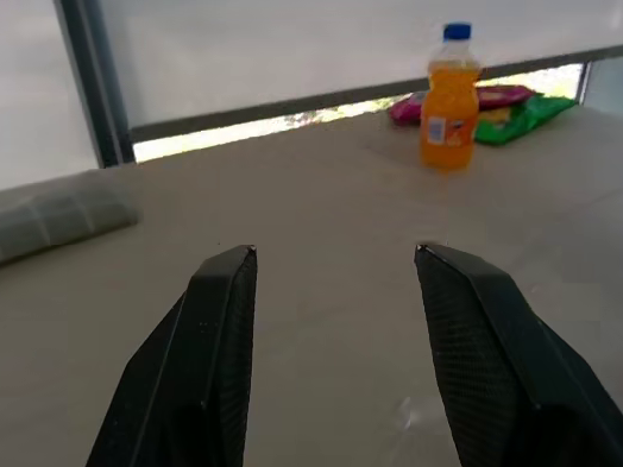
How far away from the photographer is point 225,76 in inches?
31.45

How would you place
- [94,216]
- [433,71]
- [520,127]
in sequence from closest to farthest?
[94,216] < [433,71] < [520,127]

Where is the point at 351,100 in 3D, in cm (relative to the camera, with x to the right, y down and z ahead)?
(7.8, -26.1, 91.6)

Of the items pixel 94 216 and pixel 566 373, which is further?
pixel 94 216

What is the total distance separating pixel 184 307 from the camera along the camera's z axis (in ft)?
0.239

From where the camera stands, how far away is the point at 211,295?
0.245 feet

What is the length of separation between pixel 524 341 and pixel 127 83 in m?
0.778

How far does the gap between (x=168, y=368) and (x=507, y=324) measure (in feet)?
0.157

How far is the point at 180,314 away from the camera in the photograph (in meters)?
0.072

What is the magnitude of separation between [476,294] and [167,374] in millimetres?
48

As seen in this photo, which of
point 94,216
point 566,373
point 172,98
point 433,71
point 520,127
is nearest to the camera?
point 566,373

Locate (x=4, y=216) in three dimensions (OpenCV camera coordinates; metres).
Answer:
(-0.287, -0.015, 0.424)

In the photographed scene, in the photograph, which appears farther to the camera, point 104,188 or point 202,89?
point 202,89

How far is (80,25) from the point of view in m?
0.661

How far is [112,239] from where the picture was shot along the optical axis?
0.453m

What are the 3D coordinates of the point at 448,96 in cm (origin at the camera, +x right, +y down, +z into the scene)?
(15.3, -15.3, 52.3)

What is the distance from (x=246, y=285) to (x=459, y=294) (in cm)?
3.8

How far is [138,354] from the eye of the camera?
0.222ft

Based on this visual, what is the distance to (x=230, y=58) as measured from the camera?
0.792 meters

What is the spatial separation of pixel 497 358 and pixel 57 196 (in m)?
0.489

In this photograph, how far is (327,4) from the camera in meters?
0.833

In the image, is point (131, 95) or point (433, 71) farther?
point (131, 95)

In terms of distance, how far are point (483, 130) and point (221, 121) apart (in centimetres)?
43.0
